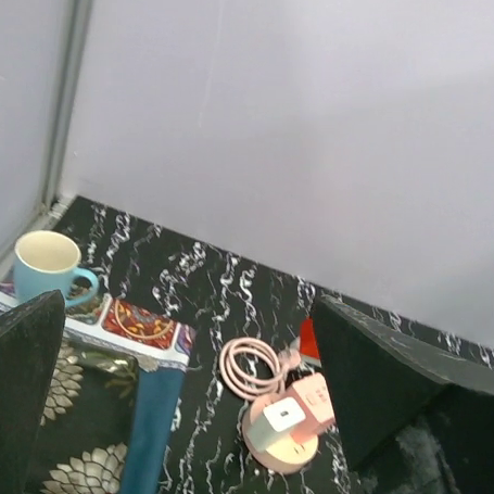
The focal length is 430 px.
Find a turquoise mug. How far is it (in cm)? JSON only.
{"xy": [47, 255], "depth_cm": 58.3}
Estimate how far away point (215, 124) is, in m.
0.74
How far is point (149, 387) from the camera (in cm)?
57.2
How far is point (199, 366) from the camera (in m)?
0.64
